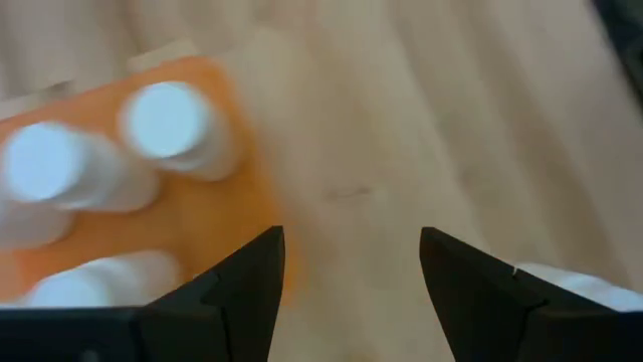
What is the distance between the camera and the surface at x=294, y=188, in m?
Depth: 0.220 m.

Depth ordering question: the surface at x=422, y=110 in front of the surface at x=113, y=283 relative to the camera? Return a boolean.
False

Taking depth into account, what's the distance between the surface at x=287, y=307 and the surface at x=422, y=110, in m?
I get 0.162 m.

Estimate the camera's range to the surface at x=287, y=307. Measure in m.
Maybe 0.210 m.

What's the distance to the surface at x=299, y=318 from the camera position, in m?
The depth is 0.209 m.

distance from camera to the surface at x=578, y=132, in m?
Its depth is about 0.231 m.

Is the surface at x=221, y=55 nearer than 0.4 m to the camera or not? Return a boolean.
True

